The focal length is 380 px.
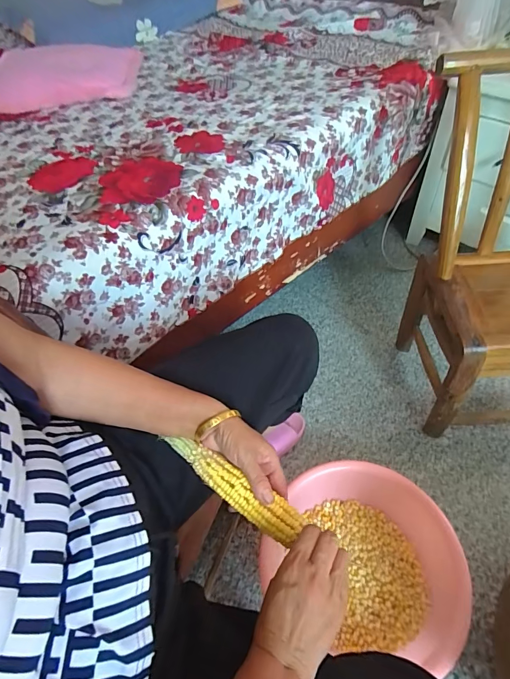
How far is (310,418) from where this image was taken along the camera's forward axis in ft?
2.996

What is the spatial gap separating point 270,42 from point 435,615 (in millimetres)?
1465

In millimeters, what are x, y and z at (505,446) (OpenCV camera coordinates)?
(548, 231, 836)

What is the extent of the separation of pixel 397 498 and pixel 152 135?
894 mm

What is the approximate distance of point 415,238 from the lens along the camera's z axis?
1250 mm

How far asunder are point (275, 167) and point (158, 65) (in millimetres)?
711

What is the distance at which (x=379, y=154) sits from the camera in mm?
937

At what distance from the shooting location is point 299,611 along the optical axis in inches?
13.31

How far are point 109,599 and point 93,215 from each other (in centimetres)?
52.9

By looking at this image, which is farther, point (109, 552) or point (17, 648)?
point (109, 552)

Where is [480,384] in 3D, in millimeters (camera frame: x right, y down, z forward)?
(558, 109, 942)

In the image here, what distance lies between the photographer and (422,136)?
104.6 cm

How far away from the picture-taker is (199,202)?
0.655 metres

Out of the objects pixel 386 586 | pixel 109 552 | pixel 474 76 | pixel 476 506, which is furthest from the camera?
pixel 476 506

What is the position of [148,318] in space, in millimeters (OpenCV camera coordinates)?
(-196, -40, 707)

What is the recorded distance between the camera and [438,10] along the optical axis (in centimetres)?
99.7

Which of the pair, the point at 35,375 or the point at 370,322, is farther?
the point at 370,322

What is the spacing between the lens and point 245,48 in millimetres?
1114

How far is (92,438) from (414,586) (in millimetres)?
625

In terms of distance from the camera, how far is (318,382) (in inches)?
38.21

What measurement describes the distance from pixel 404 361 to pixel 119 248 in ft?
2.459

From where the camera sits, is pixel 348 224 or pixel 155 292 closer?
pixel 155 292

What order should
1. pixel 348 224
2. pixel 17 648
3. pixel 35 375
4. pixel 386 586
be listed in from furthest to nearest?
1. pixel 348 224
2. pixel 386 586
3. pixel 35 375
4. pixel 17 648
